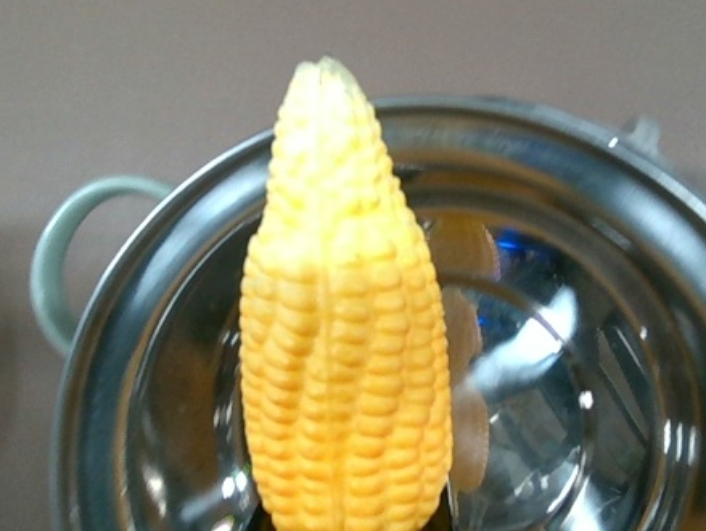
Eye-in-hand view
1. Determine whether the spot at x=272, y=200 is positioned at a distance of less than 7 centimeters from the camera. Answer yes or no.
no
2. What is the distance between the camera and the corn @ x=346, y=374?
11.5 centimeters
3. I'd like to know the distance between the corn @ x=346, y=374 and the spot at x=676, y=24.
26.3 centimeters
